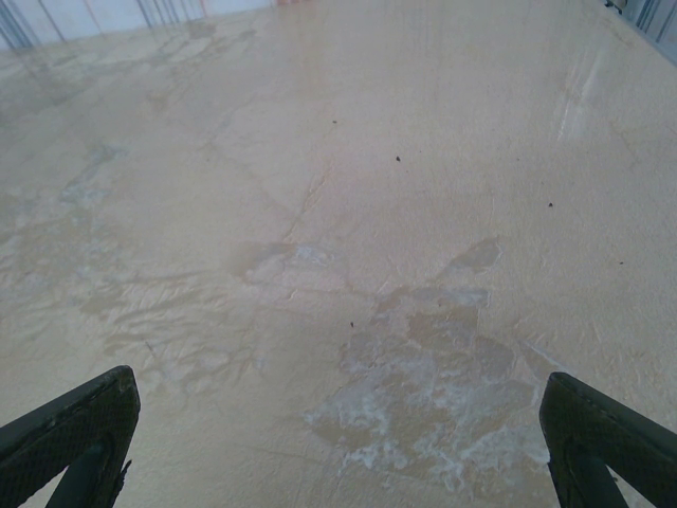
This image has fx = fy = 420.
**Question:** Is the gap between the camera and the spot at pixel (73, 420) smaller than 0.18 m?
**Answer:** yes

**Question:** Less than 0.08 m from the camera: is that where the spot at pixel (190, 365) is?
**Answer:** no

**Question:** Camera-to-spot at pixel (653, 265) range, in m? Reply in plain English.
**Answer:** In this image, the depth of the spot at pixel (653, 265) is roughly 0.178 m.

**Question:** How much distance separates the camera from the spot at pixel (660, 115), in m? Reply in plain English.
**Answer:** The distance between the lens and the spot at pixel (660, 115) is 0.233 m.

**Question:** Depth ordering question: the spot at pixel (185, 307) in front of the spot at pixel (145, 407) relative to the camera?
**Answer:** no

**Question:** How far into the scene is the spot at pixel (556, 180), counting from the camera, in m? Reply in plain English.
**Answer:** The depth at the spot at pixel (556, 180) is 0.214 m.

